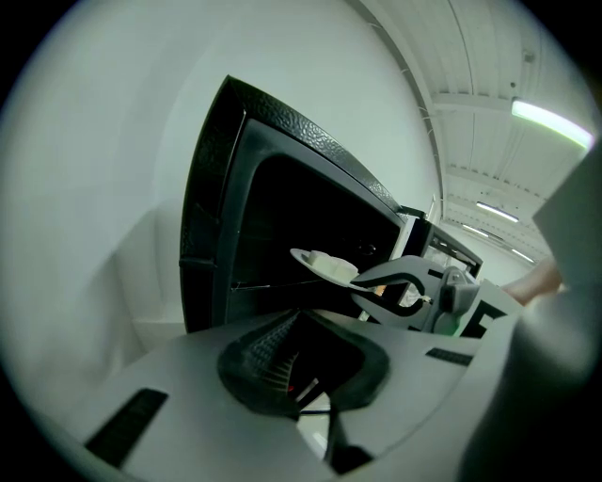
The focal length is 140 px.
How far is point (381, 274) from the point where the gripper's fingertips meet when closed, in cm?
10.0

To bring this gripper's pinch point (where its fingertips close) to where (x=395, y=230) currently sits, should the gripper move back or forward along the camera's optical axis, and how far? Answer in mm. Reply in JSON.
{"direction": "forward", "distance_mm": 159}

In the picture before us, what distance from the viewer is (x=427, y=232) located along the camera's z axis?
226mm

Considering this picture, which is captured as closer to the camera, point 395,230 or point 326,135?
point 326,135

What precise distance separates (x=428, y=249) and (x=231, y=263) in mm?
373

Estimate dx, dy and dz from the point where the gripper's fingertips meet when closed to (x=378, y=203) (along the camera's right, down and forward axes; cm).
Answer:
(9.4, -10.2, 6.0)

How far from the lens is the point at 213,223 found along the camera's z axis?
0.071 meters

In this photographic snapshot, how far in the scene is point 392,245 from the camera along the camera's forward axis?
27.8 centimetres

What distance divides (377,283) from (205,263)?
0.178 meters

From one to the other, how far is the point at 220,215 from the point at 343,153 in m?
0.107

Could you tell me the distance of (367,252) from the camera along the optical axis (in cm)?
29.9

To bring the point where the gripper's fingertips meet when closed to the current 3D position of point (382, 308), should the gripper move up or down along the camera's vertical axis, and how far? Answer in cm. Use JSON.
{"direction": "down", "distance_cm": 2.5}

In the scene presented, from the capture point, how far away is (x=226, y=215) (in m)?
0.074

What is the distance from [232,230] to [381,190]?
177mm

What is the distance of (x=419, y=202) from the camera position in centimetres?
175.5

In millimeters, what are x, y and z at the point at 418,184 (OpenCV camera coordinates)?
(1594, -759, 1539)

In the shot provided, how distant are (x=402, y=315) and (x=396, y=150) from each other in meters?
1.424

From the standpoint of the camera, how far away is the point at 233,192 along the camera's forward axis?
72 millimetres

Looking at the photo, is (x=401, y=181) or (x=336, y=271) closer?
(x=336, y=271)

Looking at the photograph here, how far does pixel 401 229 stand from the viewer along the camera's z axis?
268 millimetres

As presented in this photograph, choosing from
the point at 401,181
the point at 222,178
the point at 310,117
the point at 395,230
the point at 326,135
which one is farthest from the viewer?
the point at 401,181

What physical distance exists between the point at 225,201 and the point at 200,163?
0.94 inches

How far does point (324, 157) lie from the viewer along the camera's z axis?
0.098 meters

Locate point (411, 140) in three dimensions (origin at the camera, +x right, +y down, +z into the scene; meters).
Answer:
(1.200, -1.087, 1.119)

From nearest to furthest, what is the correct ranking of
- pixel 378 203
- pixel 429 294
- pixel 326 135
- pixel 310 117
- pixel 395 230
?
pixel 326 135 → pixel 429 294 → pixel 378 203 → pixel 395 230 → pixel 310 117

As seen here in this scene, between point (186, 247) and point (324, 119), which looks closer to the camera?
point (186, 247)

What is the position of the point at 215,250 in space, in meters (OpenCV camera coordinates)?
(-0.051, 0.006, 0.077)
